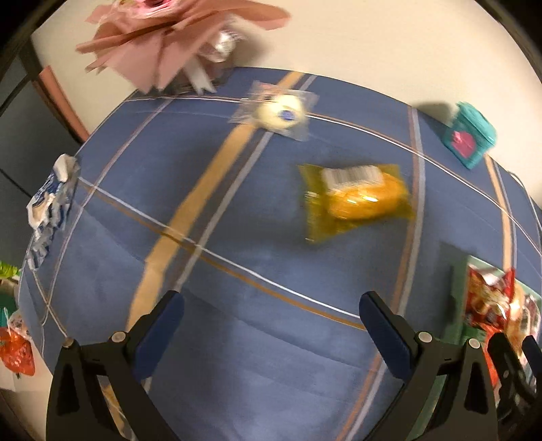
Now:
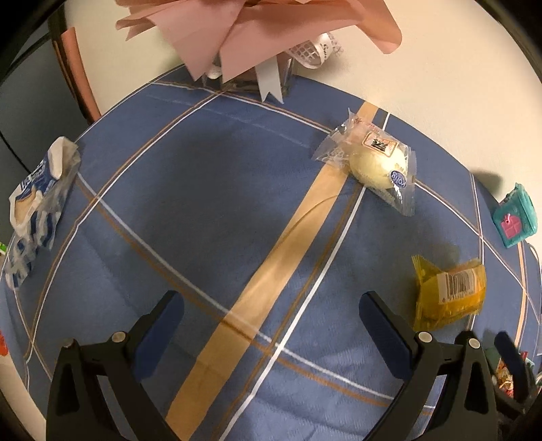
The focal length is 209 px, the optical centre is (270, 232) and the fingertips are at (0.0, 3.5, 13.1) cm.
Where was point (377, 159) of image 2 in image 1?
[268, 107]
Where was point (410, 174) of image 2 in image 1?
[304, 110]
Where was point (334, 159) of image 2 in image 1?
[243, 119]
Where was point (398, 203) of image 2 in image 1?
[294, 134]
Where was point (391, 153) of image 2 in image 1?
[279, 99]
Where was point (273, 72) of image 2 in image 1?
[199, 72]
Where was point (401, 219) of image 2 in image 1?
[302, 145]
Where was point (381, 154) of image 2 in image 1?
[270, 102]
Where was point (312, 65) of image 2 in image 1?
[220, 59]
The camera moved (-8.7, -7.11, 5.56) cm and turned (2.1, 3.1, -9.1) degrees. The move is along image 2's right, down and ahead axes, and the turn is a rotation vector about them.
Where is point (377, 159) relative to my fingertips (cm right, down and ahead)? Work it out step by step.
Same point in image 1: (268, 107)
Lens distortion: too large to triangulate
Depth ~ 15.9 cm
Right of the camera ~ 9.5 cm
Down from the camera ~ -6.5 cm
From the fingertips = (right, down, depth) - fingertips = (9.5, -6.5, 15.9) - (0.0, 3.5, 13.1) = (9.5, -10.0, 2.8) cm
Is that point where the fingertips would close? no
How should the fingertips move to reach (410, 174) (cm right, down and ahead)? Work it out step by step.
Same point in image 1: (304, 110)
Lens distortion: too large to triangulate
Depth ~ 16.4 cm
Right of the camera ~ 13.7 cm
Down from the camera ~ -5.7 cm
From the fingertips = (right, down, depth) - fingertips = (13.7, -5.7, 16.4) - (0.0, 3.5, 13.1) = (13.7, -9.2, 3.3) cm
Is that point where the fingertips would close? no
